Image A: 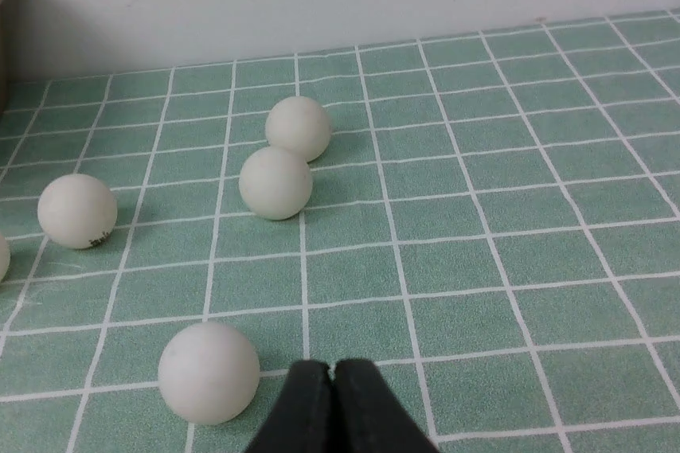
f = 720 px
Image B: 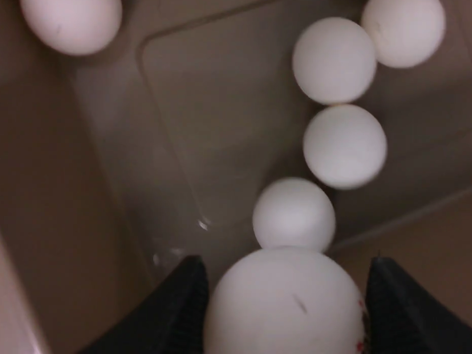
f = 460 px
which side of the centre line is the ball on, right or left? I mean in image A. left
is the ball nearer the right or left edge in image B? right
